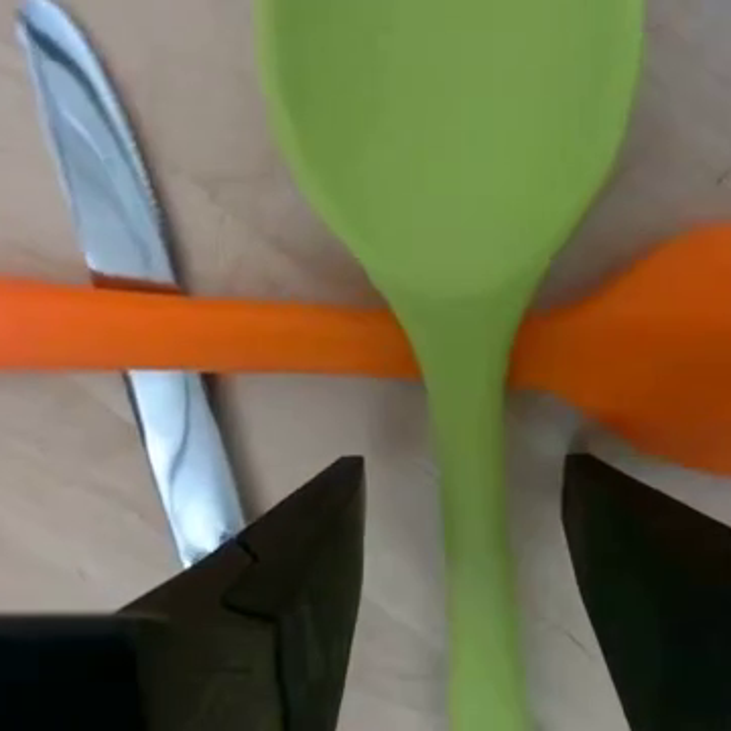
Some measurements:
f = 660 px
Horizontal and vertical move so the jaws point at the long orange silicone spatula located at column 721, row 356, in cm? Digits only. Use signs: + is right and up. -> (2.9, 2.9)
To line the hand up with the steel-bladed table knife located at column 112, row 189, how far left or right, and how far up or down, in cm? Digits only. Positive means right and up. -> (-4.8, 4.8)
whats the distance to the lime-green plastic spoon located at column 453, row 165 from the gripper fingers
In cm, please. Digits only. -> 5.4
